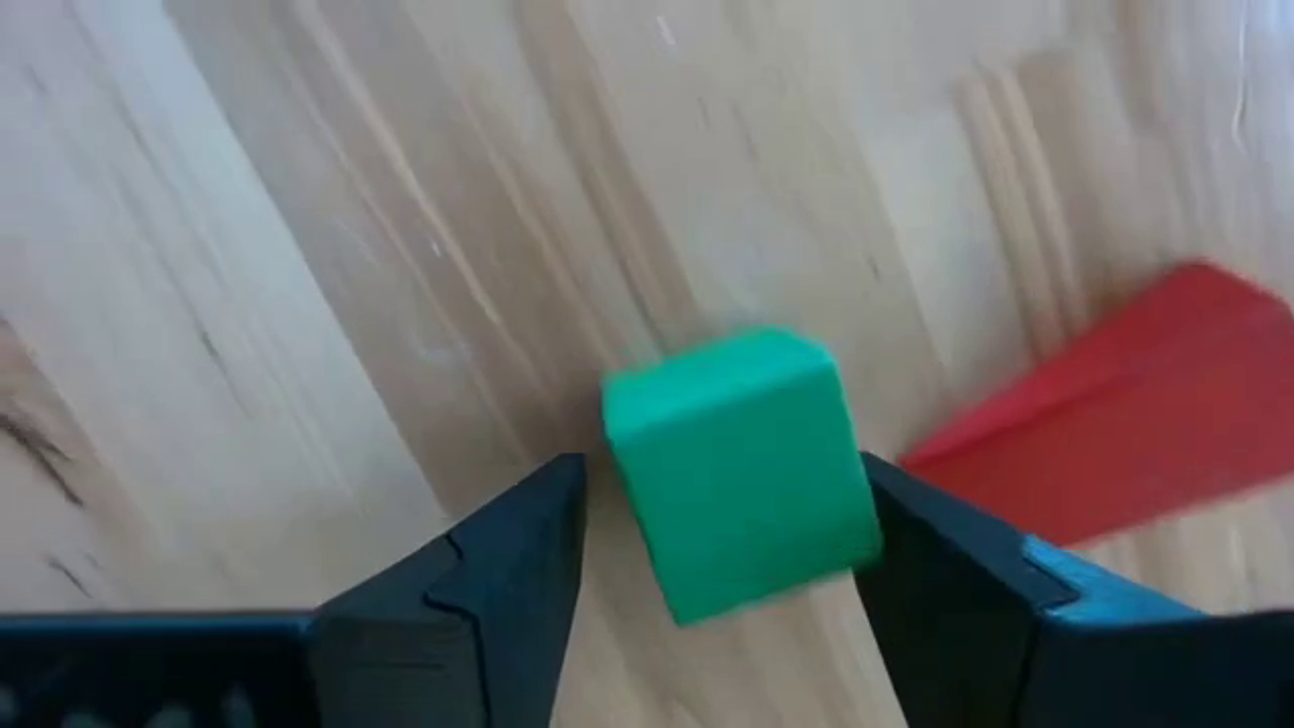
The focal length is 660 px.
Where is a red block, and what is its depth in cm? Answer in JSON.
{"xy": [1143, 425], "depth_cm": 10.7}
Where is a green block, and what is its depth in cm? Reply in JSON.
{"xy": [730, 427], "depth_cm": 8.5}
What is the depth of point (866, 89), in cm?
10.9
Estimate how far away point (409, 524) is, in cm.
11.4
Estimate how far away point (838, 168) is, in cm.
11.1
